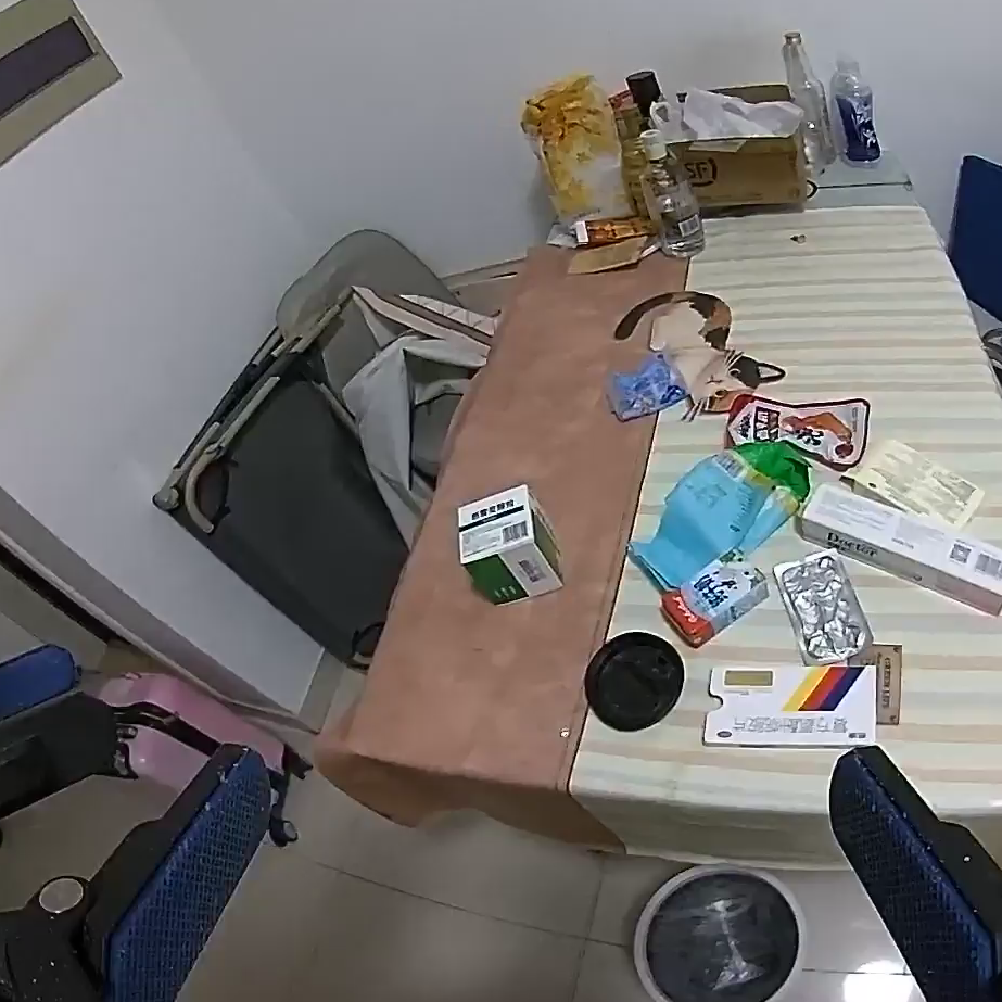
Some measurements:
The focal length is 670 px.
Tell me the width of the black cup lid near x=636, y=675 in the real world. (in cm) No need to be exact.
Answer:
Around 9 cm across.
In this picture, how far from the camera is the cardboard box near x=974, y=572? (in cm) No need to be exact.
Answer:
The cardboard box near x=974, y=572 sits about 49 cm away.
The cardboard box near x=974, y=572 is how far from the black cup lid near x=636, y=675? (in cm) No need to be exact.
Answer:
Straight line: 31 cm.
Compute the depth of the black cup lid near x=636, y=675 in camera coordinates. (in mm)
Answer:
The camera is 582 mm from the black cup lid near x=636, y=675.
